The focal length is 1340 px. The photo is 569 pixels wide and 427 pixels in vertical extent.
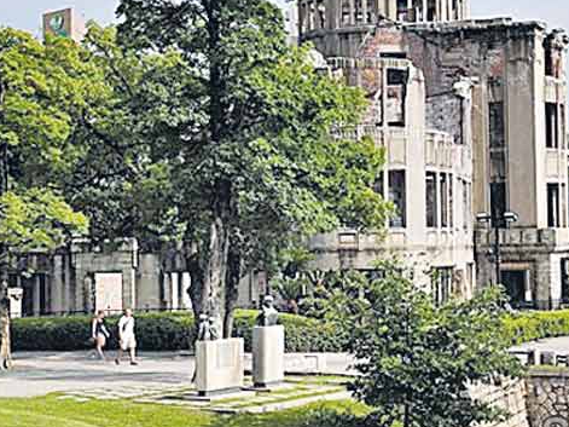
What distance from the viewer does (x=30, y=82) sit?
4353 centimetres

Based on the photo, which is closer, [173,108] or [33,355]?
[173,108]

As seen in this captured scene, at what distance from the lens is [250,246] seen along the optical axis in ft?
134

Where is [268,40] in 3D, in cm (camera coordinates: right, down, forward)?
(-42, -467, 3617)

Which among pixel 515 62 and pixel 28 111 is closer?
pixel 28 111

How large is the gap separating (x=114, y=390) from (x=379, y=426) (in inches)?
325

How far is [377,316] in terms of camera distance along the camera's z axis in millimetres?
28688

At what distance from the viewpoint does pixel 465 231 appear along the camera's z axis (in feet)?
209

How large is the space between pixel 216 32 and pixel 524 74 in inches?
1419

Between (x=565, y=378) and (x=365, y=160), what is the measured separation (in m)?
11.0

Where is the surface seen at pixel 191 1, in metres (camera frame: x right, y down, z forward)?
(-2.56, -5.83, 37.03)

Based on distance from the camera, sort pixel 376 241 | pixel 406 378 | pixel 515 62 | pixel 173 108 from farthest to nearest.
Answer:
pixel 515 62 > pixel 376 241 > pixel 173 108 > pixel 406 378

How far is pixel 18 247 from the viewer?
138 feet

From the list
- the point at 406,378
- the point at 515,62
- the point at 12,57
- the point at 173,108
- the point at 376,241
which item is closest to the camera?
the point at 406,378

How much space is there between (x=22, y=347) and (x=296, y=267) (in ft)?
38.7

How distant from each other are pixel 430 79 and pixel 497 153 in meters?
5.29

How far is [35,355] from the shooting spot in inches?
1784

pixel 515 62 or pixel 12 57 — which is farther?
pixel 515 62

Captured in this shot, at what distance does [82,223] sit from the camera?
139ft

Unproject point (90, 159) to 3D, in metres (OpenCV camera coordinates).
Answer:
(-6.74, -1.90, 47.04)

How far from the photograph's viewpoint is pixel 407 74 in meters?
57.0

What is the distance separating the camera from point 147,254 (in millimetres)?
59119

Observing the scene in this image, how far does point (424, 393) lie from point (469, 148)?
38.1m
